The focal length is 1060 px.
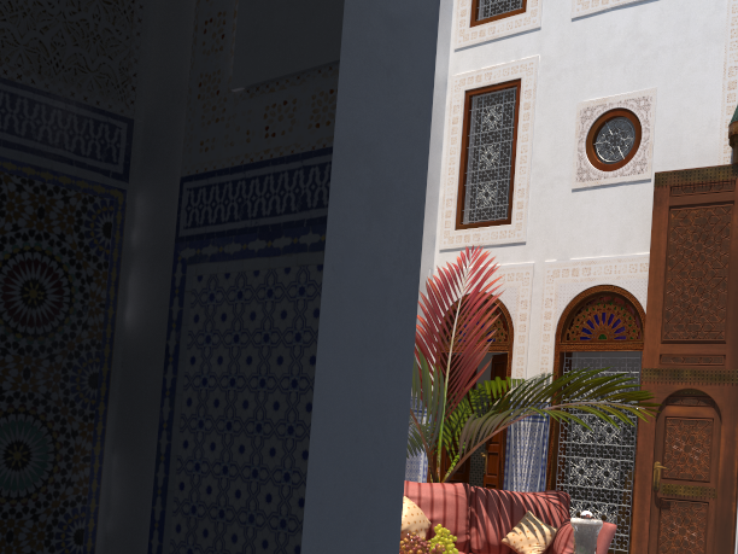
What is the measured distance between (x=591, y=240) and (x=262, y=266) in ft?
17.6

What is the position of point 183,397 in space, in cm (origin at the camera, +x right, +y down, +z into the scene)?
(-26, 17, 146)

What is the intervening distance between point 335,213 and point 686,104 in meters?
5.55

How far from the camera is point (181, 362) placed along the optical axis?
4.83 feet

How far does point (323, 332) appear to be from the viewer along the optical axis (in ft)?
3.54

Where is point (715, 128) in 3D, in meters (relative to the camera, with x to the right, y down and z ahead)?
(1.96, -0.83, 6.09)

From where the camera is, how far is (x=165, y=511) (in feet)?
4.74

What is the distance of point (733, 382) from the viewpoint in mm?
5650

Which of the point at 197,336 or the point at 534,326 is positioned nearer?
the point at 197,336

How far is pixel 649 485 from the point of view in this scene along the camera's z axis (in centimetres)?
583

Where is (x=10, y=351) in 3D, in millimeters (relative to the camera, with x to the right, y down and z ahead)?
(-501, 105, 1476)

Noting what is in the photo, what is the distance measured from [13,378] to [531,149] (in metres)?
5.78

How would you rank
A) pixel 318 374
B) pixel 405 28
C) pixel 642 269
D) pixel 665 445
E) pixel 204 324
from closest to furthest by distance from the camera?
pixel 318 374 < pixel 405 28 < pixel 204 324 < pixel 665 445 < pixel 642 269

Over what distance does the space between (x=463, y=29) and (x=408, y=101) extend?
6.57m

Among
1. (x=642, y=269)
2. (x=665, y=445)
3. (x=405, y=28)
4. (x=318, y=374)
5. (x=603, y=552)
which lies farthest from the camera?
(x=642, y=269)

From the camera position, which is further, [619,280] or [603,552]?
[619,280]

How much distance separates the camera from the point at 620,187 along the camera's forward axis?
6.45 metres

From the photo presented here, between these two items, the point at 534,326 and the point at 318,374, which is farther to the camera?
the point at 534,326

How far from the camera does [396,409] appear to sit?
1.15m

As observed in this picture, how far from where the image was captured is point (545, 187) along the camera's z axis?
6.84 meters

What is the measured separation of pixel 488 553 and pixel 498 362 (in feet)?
5.96

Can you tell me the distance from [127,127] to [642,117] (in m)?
5.24

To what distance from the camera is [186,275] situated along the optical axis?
4.91 feet
